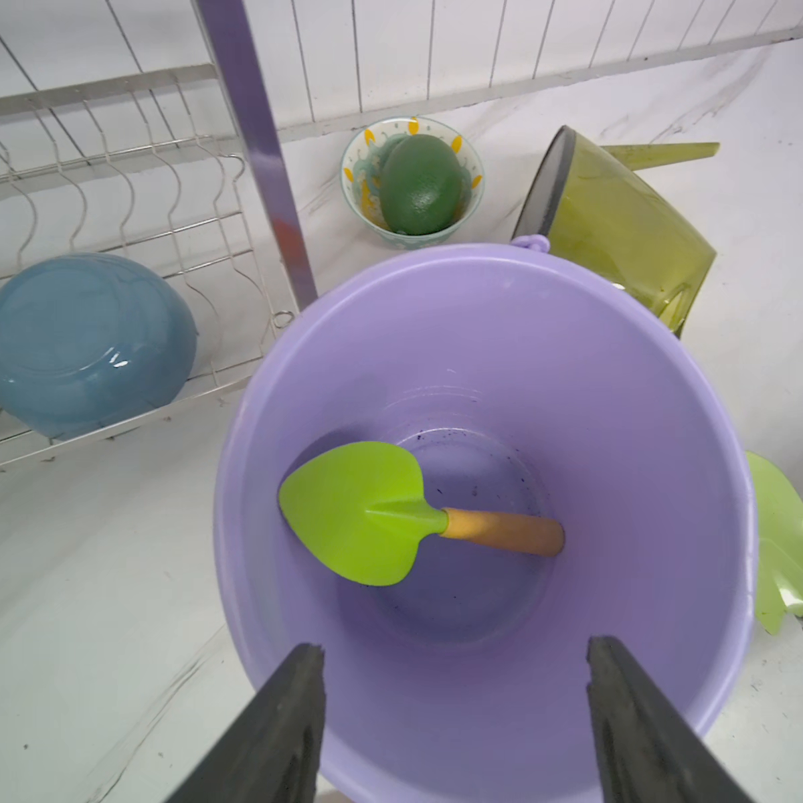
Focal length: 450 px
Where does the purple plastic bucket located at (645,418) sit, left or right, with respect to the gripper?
right
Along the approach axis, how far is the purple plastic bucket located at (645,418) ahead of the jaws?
~12.8 centimetres
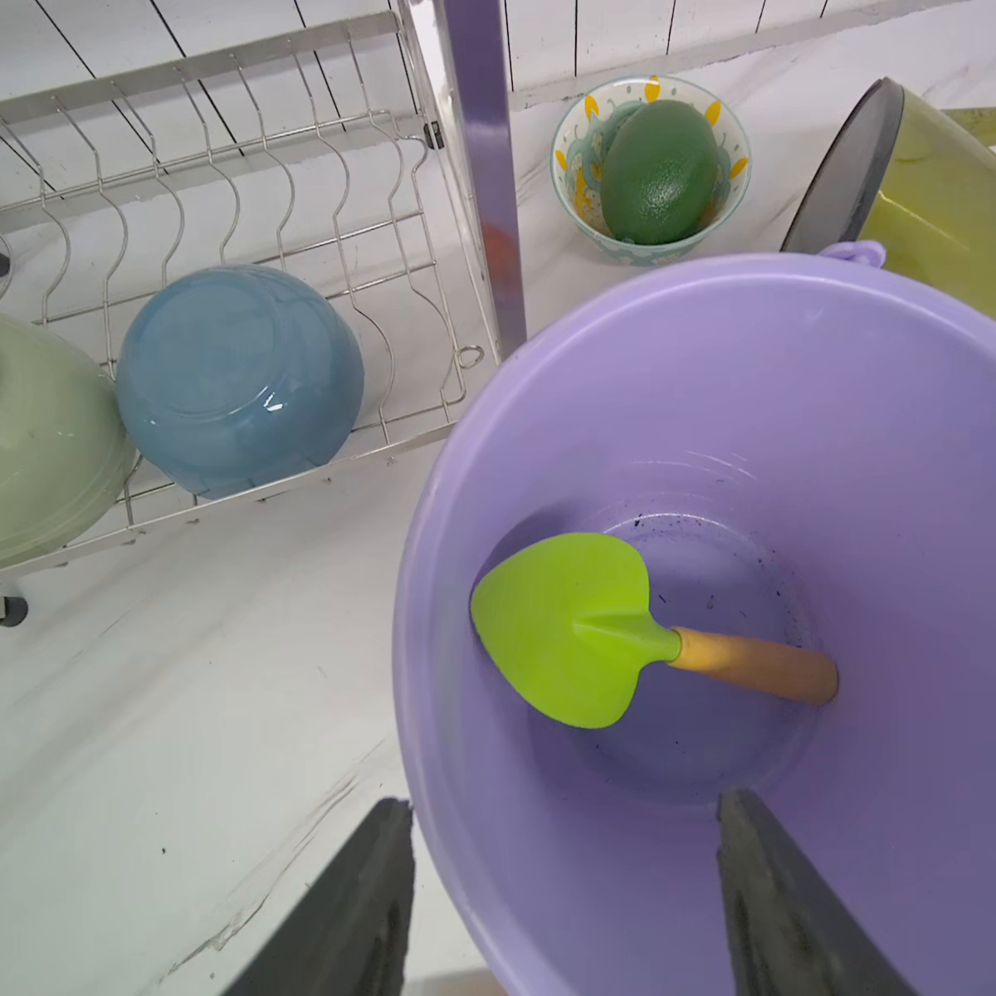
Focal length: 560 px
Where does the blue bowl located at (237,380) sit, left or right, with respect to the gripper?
left
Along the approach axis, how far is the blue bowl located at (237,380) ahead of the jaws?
~18.1 centimetres
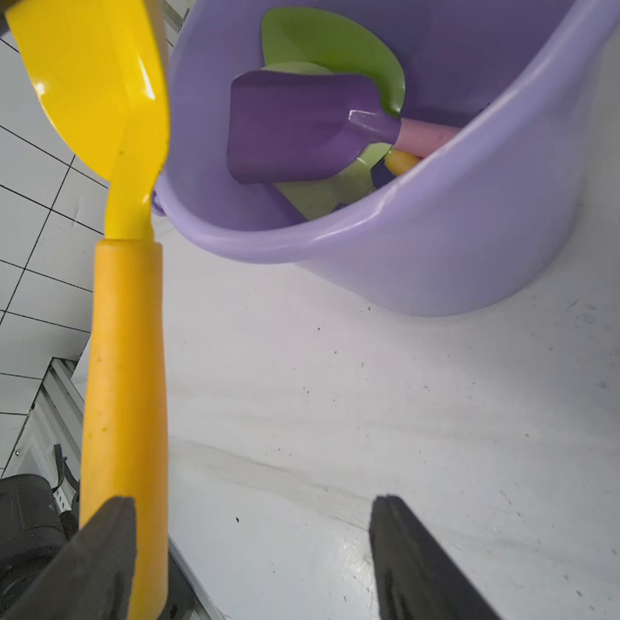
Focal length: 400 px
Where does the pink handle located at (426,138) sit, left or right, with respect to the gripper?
right
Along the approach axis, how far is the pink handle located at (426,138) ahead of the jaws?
~18.7 centimetres
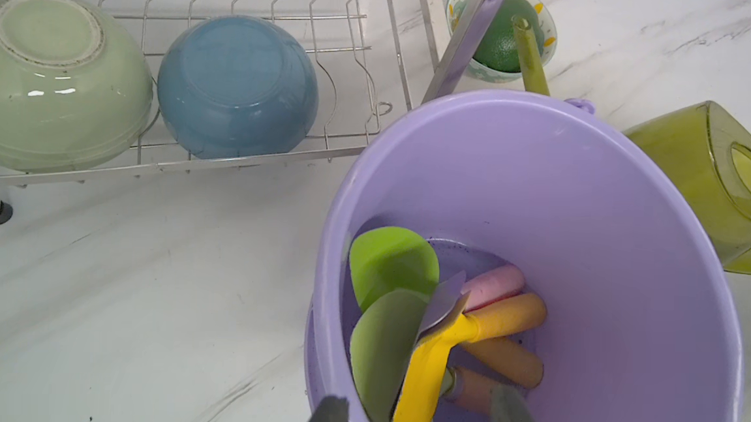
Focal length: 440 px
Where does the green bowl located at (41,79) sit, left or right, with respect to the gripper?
left
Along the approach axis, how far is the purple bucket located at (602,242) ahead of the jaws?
~11.4 centimetres
